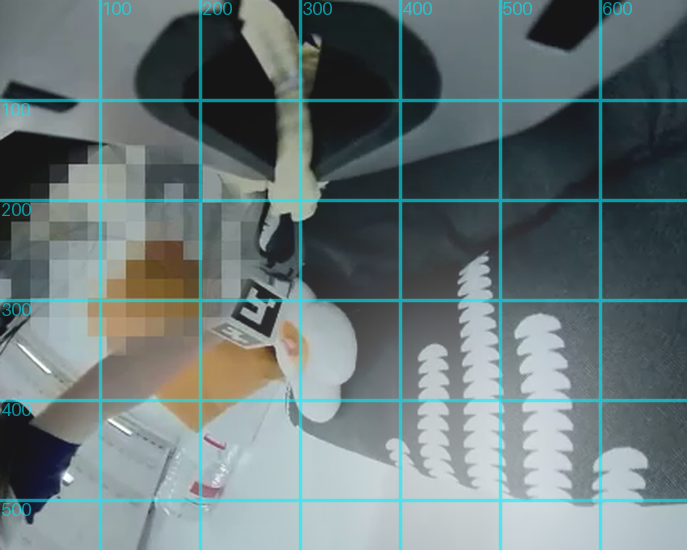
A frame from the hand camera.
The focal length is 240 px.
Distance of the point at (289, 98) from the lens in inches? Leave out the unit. 3.7
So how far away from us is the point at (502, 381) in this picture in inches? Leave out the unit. 8.6
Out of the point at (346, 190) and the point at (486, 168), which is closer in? point at (486, 168)
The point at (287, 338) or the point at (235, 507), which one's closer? point at (287, 338)
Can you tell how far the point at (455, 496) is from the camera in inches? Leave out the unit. 9.2
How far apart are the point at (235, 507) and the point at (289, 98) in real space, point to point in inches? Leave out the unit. 45.0
